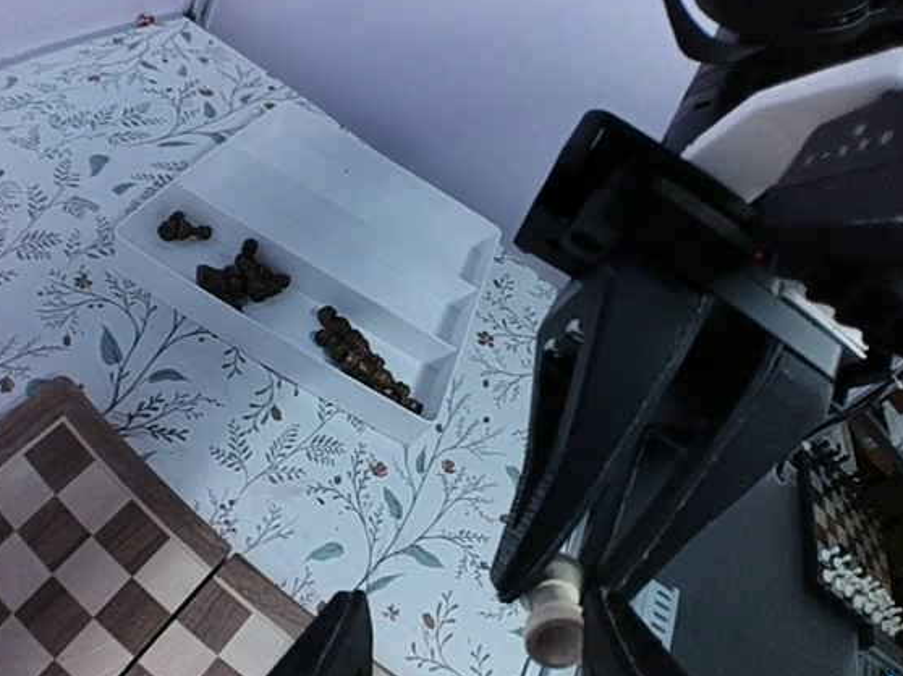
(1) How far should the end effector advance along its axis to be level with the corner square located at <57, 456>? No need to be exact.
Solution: Approx. 5 in.
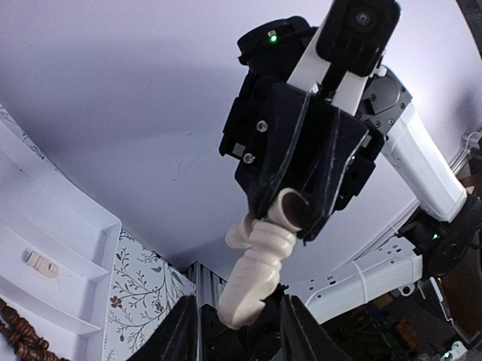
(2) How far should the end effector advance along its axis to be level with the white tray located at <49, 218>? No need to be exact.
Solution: Approx. 6 in.
